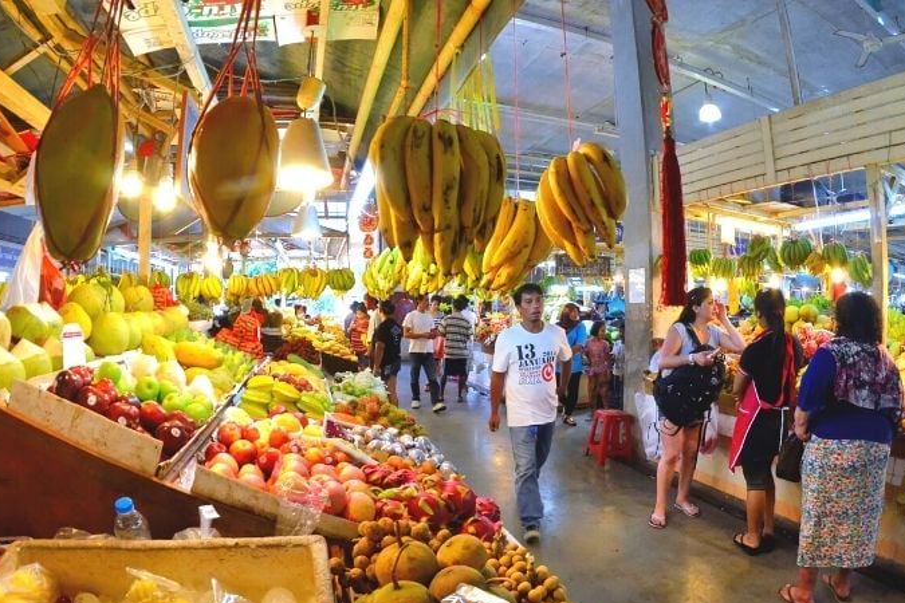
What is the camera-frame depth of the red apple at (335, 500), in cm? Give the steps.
Edges: (335, 480), (338, 515)
Actual size across the view ≈ 12.9 cm
Apparent size = √((338 - 335)² + (515 - 480)²) = 35 px
Focal length ≈ 580 px
Distance = focal length · actual size / apparent size = 580 · 12.9 / 35 = 213.8 cm
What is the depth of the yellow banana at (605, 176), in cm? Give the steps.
Edges: (583, 141), (622, 218)
Actual size across the view ≈ 24.8 cm
Apparent size = √((622 - 583)² + (218 - 141)²) = 86 px
Distance = focal length · actual size / apparent size = 580 · 24.8 / 86 = 167.3 cm
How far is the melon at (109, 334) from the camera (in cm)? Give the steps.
Edges: (109, 311), (108, 355)
Actual size across the view ≈ 25.0 cm
Apparent size = √((109 - 108)² + (355 - 311)²) = 44 px
Distance = focal length · actual size / apparent size = 580 · 25.0 / 44 = 329.5 cm
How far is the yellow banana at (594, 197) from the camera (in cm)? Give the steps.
Edges: (570, 151), (613, 246)
Actual size across the view ≈ 29.9 cm
Apparent size = √((613 - 570)² + (246 - 151)²) = 104 px
Distance = focal length · actual size / apparent size = 580 · 29.9 / 104 = 166.8 cm
